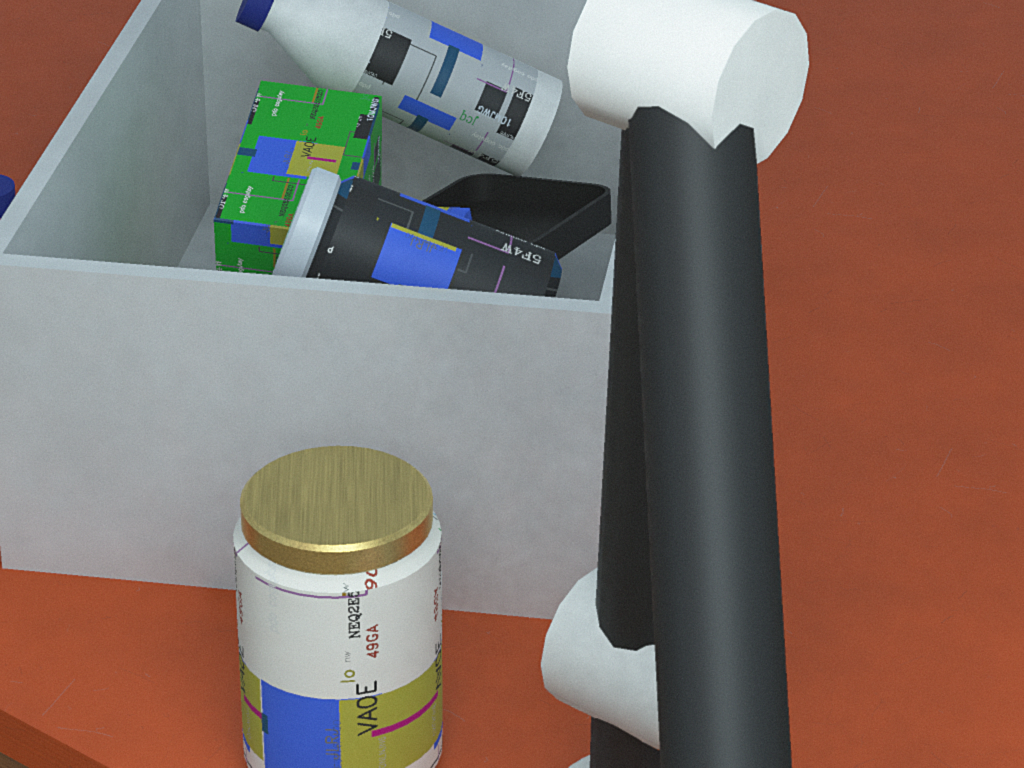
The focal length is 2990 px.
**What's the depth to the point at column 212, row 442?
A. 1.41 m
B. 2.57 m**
A

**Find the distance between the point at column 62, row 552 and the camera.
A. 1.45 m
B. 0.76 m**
A

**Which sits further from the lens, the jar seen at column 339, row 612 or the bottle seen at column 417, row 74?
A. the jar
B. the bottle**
B

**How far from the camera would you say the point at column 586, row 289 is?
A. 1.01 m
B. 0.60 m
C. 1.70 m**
C

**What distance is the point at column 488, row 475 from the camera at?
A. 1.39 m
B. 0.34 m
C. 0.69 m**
A

